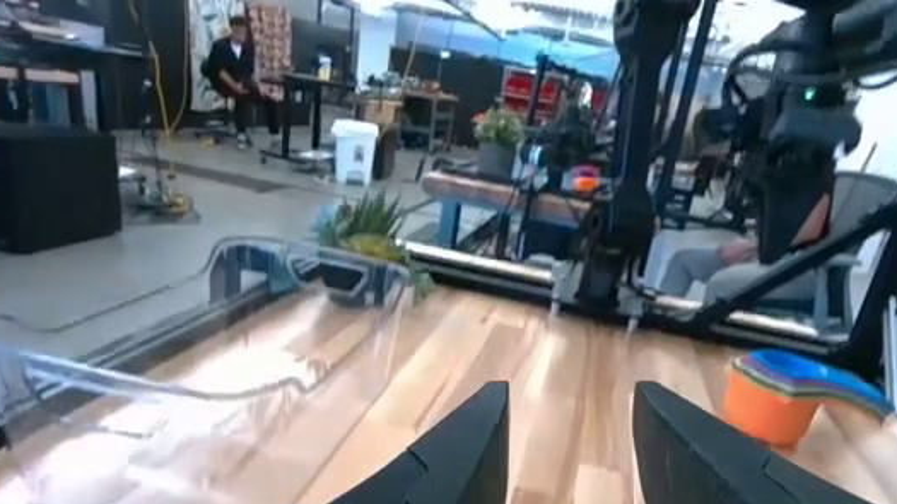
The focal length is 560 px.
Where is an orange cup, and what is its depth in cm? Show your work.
Position in the image: (766, 412)
Edge pixels: (727, 393), (806, 428)
Size in the image = sqrt((806 - 727)^2 + (428 - 393)^2) = 86 px
Actual size ≈ 7.8 cm
Distance = focal length * actual size / size in the image = 560 * 7.8 / 86 = 50.8 cm
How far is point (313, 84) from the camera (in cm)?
444.2
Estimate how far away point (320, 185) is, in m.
4.79
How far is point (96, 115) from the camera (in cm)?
344.6
